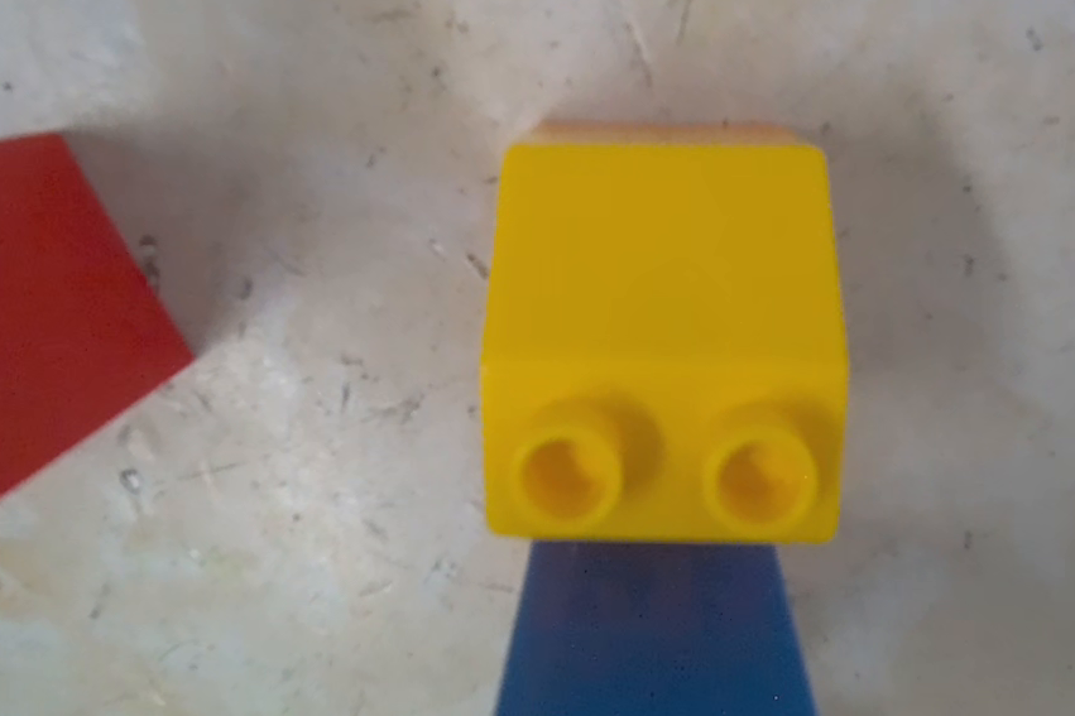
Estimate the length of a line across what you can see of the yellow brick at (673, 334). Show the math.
True size ≈ 3.1 cm
Edge pixels: (484, 334), (844, 334)
Apparent size = 844 − 484 = 360 px
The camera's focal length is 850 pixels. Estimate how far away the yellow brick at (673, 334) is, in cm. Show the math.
Depth = focal length × true size / apparent size = 850 × 3.1 / 360 = 7.3 cm
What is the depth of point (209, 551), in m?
0.123
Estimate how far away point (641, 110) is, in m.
0.104
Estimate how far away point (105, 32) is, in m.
0.103
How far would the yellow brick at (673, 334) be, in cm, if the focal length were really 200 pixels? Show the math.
Depth = focal length × true size / apparent size = 200 × 3.1 / 360 = 1.7 cm
